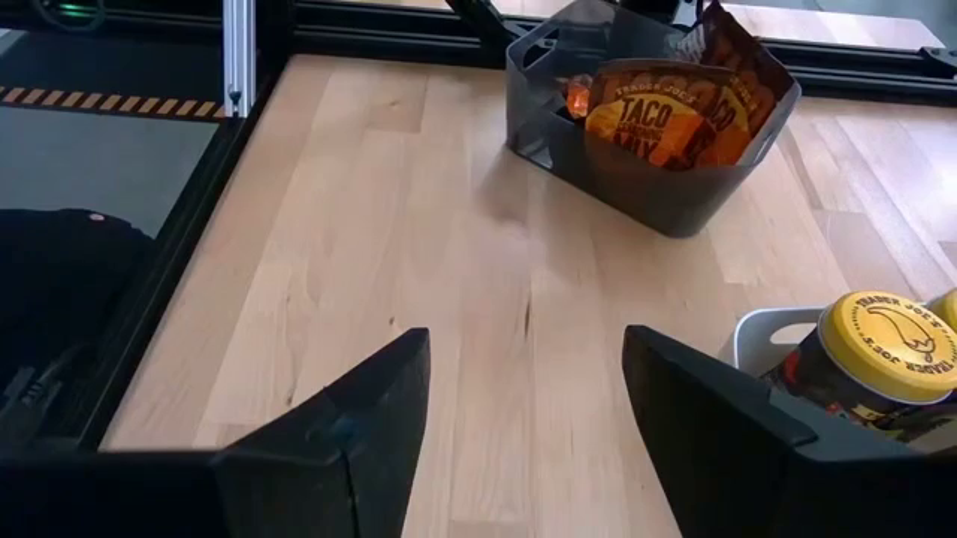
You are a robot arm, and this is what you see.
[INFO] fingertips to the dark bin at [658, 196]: 282 millimetres.
